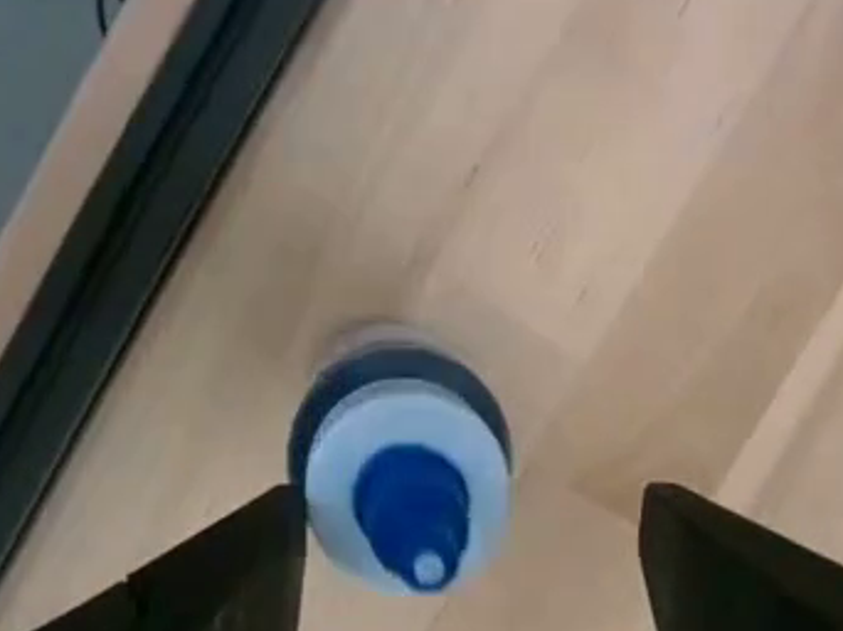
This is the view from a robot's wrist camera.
[request] Working right-to-left across the frame, which of the small food coloring bottle at (403,462) and the black frame rail at (82,297) gets handled last, the small food coloring bottle at (403,462) or the black frame rail at (82,297)?
[reply] the black frame rail
[request] Suppose the black frame rail at (82,297) is moved to where the small food coloring bottle at (403,462) now sits. Which way does it go in the image, right or left?
[reply] right
[request] If both were identical tools, which would look smaller to this wrist camera, the black frame rail at (82,297) or the small food coloring bottle at (403,462)?
[reply] the black frame rail
[request] Suppose the black frame rail at (82,297) and the small food coloring bottle at (403,462) were shifted, keeping their distances from the camera, so it looked straight through both. Which would be in front, the small food coloring bottle at (403,462) or the black frame rail at (82,297)?
[reply] the small food coloring bottle
